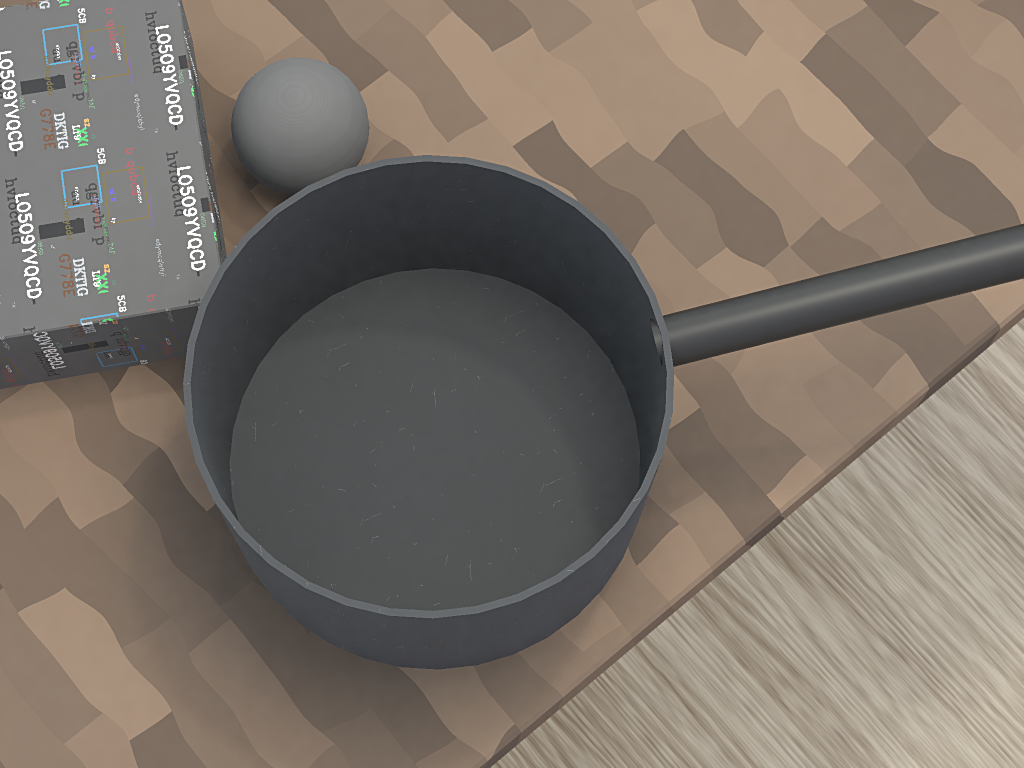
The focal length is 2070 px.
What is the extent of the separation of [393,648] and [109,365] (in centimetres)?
19.8

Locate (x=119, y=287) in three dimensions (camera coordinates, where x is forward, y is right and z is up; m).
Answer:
(0.913, -0.173, 0.043)

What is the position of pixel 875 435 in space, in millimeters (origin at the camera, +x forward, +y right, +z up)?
(965, 169, -24)

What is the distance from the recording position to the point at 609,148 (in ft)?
3.300

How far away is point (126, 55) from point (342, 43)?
0.390ft

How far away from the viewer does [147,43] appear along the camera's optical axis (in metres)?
0.953

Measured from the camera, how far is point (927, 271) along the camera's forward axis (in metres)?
0.841

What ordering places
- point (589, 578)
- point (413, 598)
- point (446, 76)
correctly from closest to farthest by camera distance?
point (589, 578) → point (413, 598) → point (446, 76)

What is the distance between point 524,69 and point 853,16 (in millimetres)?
167

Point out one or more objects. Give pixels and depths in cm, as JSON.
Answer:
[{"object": "pot", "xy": [467, 397], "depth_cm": 95.8}]

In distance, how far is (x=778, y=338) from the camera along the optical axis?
854 millimetres

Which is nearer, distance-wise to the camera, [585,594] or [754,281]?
[585,594]

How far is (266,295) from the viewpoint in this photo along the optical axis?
0.919 meters

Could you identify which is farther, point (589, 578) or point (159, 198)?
point (159, 198)

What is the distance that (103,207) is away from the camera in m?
0.926

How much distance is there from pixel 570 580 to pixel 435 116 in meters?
0.282

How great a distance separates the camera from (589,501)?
0.943m

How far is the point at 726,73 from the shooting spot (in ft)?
3.347
